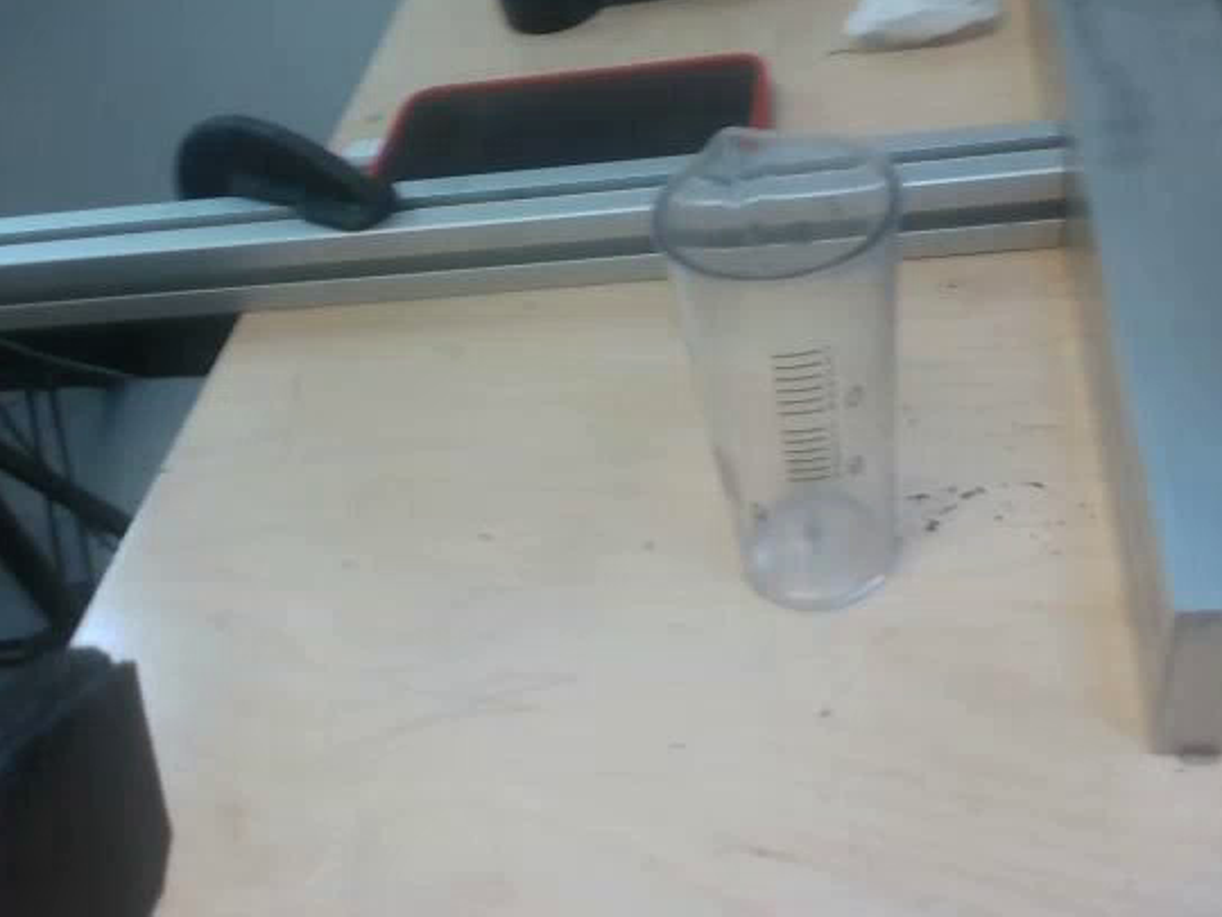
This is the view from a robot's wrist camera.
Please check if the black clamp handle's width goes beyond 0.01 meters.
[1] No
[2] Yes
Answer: 2
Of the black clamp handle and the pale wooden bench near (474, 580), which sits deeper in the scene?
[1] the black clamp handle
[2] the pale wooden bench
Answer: 1
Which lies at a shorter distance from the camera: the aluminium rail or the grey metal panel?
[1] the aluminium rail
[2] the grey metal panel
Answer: 2
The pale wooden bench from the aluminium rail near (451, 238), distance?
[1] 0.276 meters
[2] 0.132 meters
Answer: 2
